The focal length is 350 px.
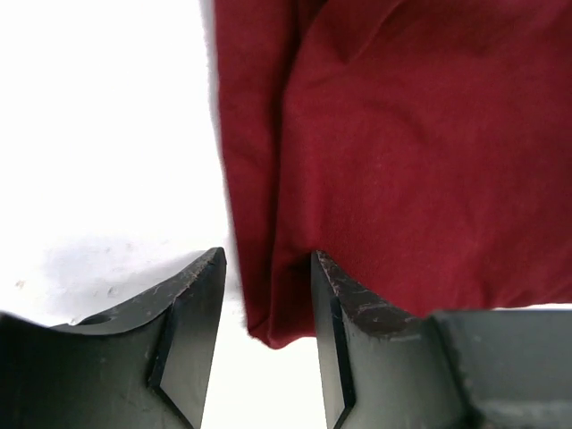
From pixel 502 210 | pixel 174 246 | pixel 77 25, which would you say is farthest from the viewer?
pixel 502 210

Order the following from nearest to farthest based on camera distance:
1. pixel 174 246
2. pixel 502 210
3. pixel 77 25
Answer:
pixel 77 25
pixel 174 246
pixel 502 210

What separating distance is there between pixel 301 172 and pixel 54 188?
3.75 inches

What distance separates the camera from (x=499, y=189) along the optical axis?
6.71 inches

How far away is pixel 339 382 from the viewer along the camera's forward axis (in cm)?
8.1

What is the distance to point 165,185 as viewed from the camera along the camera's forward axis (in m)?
0.14

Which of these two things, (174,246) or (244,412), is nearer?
(174,246)

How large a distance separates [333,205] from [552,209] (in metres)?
0.12

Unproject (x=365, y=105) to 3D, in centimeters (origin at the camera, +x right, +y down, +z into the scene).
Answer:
(3.6, -4.6, 14.4)

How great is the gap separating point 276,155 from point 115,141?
0.205 ft

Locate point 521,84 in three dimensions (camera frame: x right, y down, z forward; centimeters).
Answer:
(10.9, -6.0, 15.6)

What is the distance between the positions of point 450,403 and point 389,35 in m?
0.13

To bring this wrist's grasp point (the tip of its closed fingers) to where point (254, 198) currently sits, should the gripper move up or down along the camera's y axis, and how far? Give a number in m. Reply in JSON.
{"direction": "up", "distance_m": 0.025}

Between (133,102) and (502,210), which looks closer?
(133,102)

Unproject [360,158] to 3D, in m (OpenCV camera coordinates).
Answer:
(0.035, -0.025, 0.150)

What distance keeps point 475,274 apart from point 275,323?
106 mm

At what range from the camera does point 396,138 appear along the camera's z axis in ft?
0.50

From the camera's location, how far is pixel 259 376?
0.618 ft

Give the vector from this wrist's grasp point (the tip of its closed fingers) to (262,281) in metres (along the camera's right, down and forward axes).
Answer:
(-0.003, 0.013, 0.015)

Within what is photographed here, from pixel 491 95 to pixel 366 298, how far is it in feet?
0.40

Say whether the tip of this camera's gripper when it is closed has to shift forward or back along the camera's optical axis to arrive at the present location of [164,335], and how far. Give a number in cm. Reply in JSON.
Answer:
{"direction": "back", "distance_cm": 7.0}

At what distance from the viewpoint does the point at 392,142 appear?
151mm

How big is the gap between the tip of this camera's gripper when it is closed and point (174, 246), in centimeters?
4.0

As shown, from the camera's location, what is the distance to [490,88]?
155mm

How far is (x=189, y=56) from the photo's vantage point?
130 millimetres

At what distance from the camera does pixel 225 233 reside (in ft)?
0.51

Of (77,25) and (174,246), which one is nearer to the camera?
(77,25)
